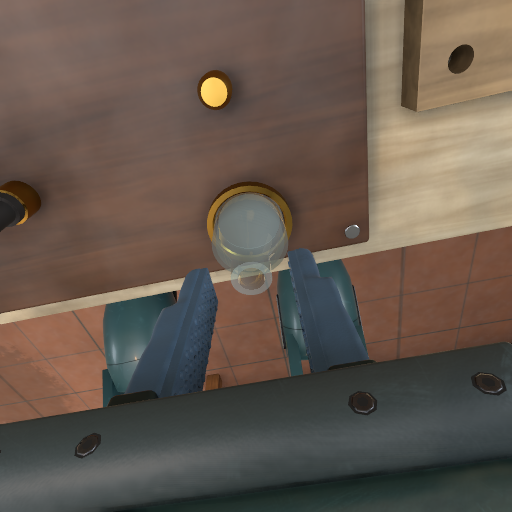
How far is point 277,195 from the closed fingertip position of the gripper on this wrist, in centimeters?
5.8

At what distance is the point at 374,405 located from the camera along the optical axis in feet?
0.178

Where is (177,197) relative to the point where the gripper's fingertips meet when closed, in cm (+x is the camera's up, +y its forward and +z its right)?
(4.5, 3.9, -4.5)

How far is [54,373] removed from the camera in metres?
1.429

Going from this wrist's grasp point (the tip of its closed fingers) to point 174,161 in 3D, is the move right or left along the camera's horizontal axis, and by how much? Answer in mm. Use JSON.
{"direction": "left", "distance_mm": 43}

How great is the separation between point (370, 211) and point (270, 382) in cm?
18.6

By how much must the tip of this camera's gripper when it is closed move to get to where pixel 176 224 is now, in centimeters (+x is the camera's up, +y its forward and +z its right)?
(3.0, 4.9, -4.8)

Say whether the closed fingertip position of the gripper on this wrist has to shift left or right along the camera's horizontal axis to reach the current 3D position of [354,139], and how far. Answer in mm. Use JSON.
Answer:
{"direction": "right", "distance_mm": 56}

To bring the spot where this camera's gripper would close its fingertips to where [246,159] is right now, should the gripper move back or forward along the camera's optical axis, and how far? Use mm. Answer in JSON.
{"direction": "forward", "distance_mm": 28}

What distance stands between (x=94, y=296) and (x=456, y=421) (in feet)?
0.856

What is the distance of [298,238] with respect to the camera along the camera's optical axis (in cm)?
21.0

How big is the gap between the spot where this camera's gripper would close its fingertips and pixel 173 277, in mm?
90

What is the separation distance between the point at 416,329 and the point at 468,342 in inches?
10.77

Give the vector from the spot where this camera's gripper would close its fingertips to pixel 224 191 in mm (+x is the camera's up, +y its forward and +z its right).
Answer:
(47, 33, -16)

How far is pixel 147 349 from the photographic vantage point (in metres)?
0.102

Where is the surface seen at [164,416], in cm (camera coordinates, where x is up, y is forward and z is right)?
(-3.1, 6.2, -1.8)

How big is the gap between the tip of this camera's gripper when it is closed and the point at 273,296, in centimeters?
109.0

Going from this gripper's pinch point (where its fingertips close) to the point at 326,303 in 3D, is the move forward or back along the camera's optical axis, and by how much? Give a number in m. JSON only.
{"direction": "back", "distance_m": 0.049}

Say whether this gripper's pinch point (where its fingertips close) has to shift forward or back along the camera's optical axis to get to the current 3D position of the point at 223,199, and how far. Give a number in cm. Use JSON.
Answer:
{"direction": "forward", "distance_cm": 3.3}

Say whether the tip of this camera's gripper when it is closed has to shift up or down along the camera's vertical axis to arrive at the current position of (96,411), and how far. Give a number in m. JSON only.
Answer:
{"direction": "down", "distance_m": 0.022}
